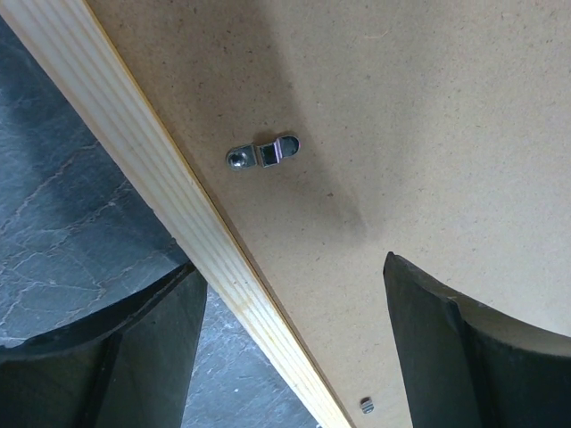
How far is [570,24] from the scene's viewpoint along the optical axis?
0.447 ft

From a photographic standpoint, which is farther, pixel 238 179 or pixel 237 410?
pixel 237 410

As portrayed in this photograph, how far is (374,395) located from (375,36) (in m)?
0.22

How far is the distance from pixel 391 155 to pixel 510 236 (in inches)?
3.92

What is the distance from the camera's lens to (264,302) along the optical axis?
0.16 m

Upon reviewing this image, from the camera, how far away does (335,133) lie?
13.1 centimetres

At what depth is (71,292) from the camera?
0.454 ft

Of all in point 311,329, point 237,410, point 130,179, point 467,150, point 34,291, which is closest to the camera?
point 130,179

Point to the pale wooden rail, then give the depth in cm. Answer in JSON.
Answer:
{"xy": [140, 160], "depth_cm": 11.1}

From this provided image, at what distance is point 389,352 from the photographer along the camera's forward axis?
0.23 m

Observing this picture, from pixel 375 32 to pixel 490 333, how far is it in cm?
9.1

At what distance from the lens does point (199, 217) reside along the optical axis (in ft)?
0.41

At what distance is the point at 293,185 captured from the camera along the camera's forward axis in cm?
13.8

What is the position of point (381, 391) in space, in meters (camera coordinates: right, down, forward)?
(0.063, 0.117, 0.250)

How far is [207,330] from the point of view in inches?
6.89

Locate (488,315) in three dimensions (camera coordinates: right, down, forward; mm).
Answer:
(47, 23, 86)

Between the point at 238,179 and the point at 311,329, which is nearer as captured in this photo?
the point at 238,179

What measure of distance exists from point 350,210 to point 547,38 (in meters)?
0.10
